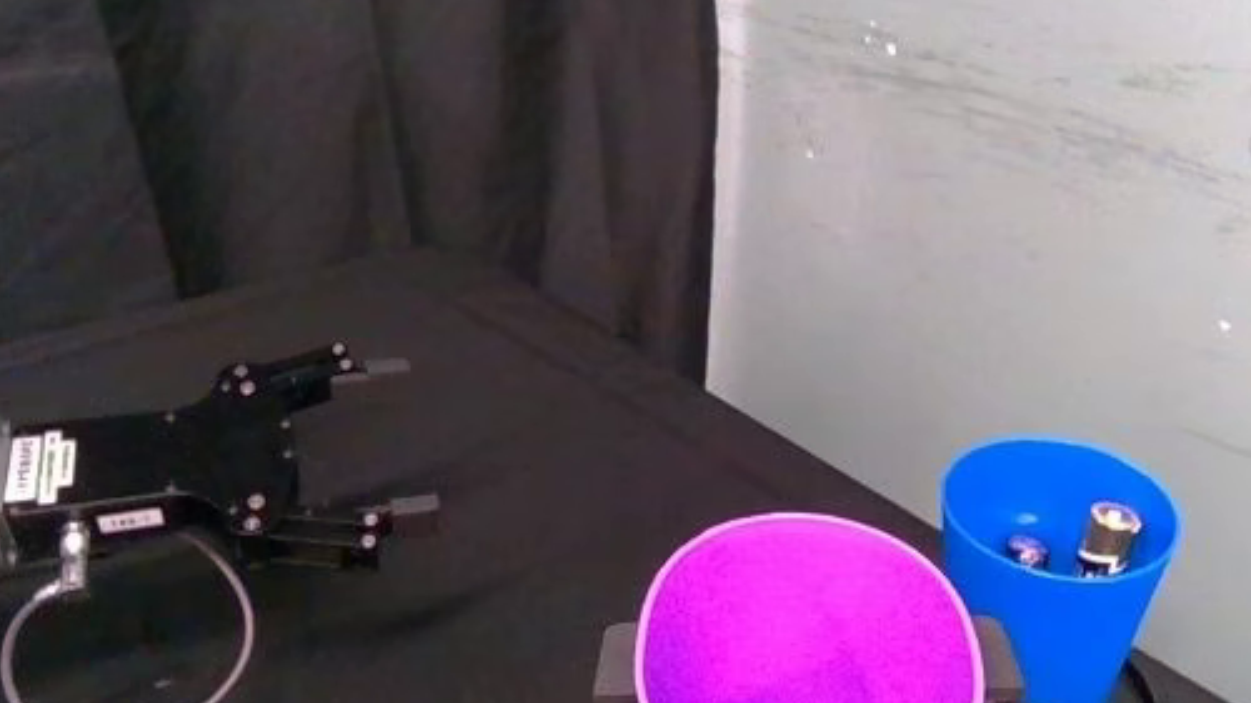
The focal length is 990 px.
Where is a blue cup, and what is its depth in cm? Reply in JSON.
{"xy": [1072, 626], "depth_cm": 25.1}
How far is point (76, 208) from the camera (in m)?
0.712
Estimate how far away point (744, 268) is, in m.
1.058
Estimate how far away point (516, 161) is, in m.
0.916
